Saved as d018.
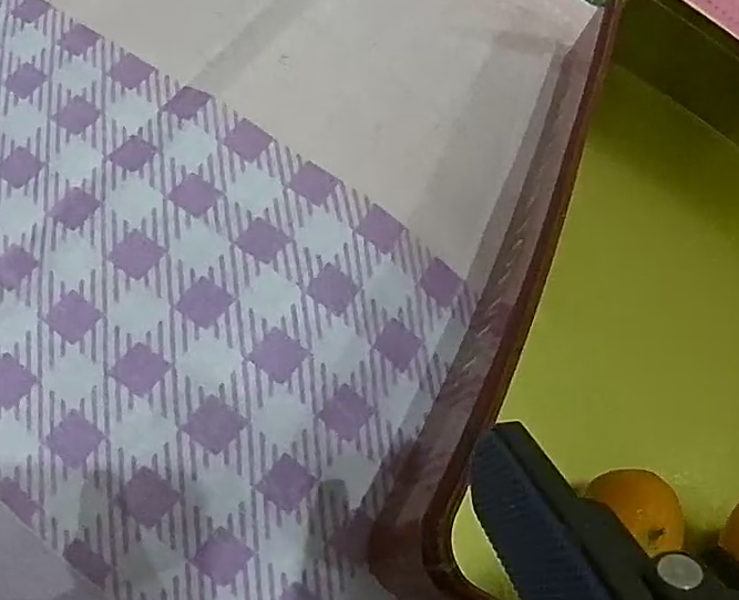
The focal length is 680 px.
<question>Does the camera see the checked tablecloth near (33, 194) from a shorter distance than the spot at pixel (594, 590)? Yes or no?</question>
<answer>No.</answer>
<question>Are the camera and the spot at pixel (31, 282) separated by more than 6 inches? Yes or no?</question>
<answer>Yes.</answer>
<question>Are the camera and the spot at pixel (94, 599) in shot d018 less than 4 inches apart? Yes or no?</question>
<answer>No.</answer>
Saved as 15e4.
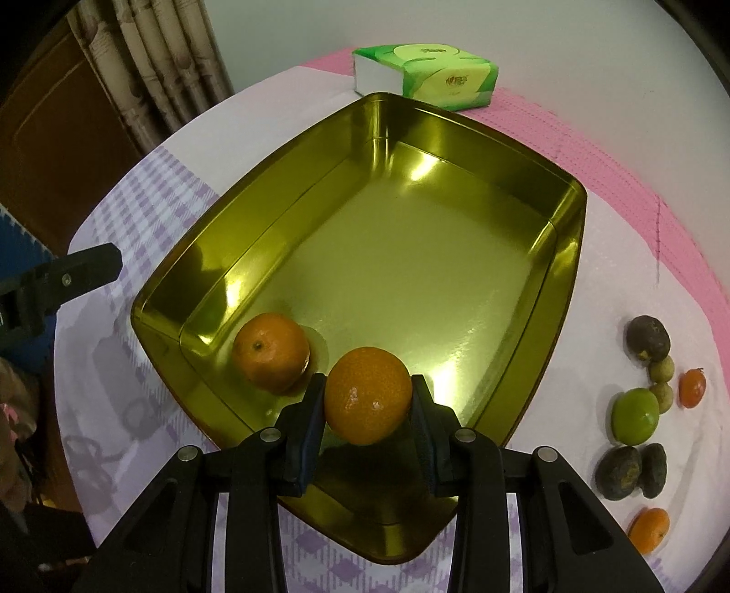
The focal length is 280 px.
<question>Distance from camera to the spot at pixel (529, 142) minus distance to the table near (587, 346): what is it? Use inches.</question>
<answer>3.2 inches.</answer>
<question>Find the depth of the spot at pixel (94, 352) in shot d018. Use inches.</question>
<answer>7.0 inches.</answer>
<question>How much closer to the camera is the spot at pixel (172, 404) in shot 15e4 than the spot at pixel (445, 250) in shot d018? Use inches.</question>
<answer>3.2 inches.</answer>
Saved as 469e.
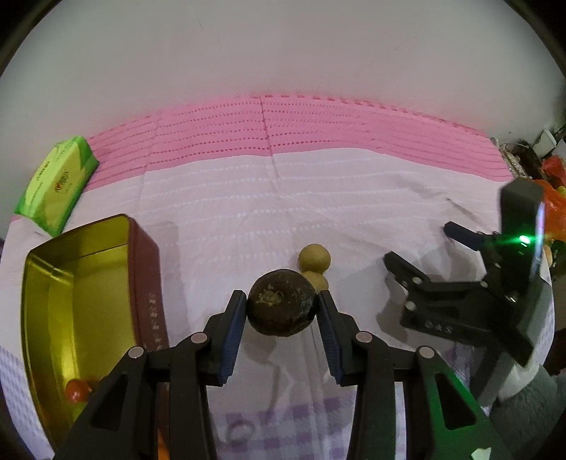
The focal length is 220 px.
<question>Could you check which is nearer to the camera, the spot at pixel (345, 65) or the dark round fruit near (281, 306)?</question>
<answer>The dark round fruit near (281, 306).</answer>
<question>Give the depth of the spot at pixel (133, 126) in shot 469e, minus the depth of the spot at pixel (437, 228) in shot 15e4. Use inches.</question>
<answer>3.2 inches.</answer>
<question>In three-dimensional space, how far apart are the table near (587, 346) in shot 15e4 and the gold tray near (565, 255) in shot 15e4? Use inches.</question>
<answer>2.6 inches.</answer>
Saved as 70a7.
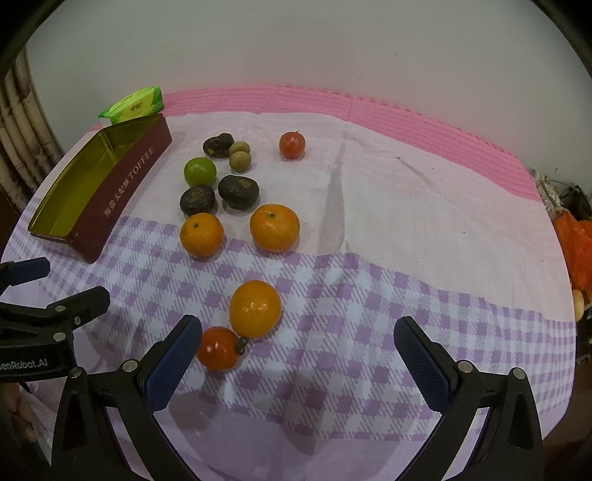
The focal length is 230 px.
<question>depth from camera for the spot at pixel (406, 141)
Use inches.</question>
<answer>12.2 inches.</answer>
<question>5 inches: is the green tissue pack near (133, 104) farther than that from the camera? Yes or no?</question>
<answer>Yes.</answer>
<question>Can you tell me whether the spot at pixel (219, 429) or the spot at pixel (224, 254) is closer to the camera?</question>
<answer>The spot at pixel (219, 429).</answer>
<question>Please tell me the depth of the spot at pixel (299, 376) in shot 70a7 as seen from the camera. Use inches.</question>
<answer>5.6 inches.</answer>
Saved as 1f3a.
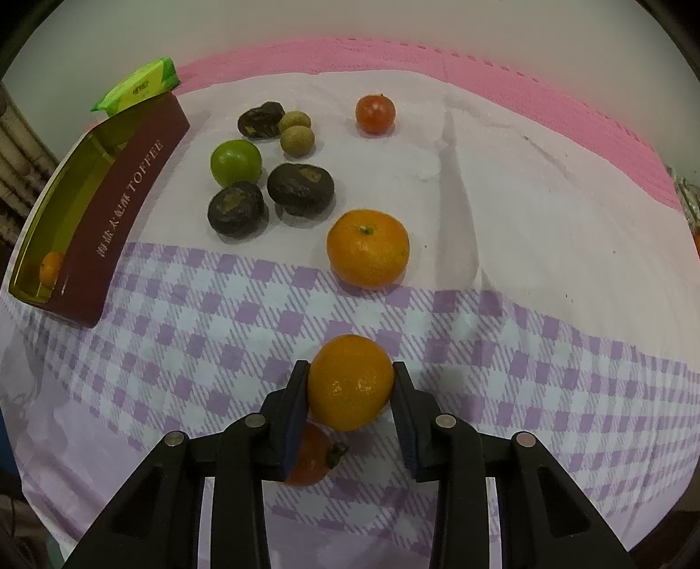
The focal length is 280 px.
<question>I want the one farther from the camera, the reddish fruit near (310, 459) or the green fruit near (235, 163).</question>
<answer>The green fruit.</answer>
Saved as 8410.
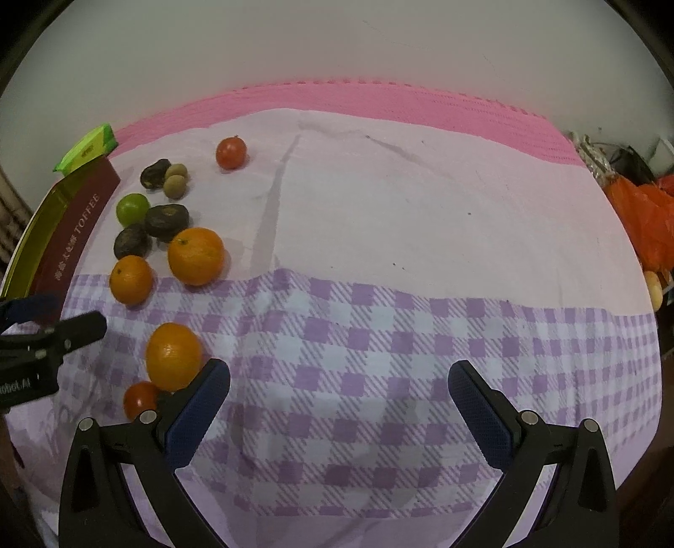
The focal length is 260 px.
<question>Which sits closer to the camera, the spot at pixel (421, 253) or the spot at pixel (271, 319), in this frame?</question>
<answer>The spot at pixel (271, 319).</answer>
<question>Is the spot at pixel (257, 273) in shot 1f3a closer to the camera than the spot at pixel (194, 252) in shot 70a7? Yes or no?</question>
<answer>Yes.</answer>
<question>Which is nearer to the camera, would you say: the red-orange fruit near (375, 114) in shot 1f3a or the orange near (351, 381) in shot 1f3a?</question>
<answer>The orange.</answer>
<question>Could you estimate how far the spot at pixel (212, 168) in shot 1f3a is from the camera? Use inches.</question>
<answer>6.1 inches.</answer>
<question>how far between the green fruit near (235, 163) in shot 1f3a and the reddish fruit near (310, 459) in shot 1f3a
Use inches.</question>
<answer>6.7 inches.</answer>
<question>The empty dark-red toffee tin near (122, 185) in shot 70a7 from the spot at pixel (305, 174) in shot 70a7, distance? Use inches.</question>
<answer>8.9 inches.</answer>
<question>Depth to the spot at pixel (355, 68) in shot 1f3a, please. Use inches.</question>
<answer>9.8 inches.</answer>
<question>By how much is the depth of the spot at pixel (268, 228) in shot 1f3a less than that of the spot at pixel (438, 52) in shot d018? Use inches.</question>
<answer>3.5 inches.</answer>
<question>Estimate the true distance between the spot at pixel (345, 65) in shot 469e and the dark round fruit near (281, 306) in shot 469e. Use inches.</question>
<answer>14.2 inches.</answer>
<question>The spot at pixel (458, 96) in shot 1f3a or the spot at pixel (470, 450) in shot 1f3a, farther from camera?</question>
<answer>The spot at pixel (458, 96) in shot 1f3a.</answer>
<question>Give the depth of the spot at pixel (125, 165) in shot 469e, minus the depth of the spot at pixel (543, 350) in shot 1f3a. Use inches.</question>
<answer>3.8 inches.</answer>
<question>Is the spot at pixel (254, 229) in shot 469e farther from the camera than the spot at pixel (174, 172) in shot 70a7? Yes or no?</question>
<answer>No.</answer>
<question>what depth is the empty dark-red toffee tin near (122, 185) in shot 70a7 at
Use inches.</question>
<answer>8.2 inches.</answer>
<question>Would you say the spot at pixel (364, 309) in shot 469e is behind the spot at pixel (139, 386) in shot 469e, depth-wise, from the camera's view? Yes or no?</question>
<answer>Yes.</answer>
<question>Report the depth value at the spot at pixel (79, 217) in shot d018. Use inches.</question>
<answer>7.5 inches.</answer>
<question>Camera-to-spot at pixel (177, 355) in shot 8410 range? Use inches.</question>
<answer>4.6 inches.</answer>
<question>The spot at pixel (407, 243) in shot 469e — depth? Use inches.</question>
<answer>7.8 inches.</answer>
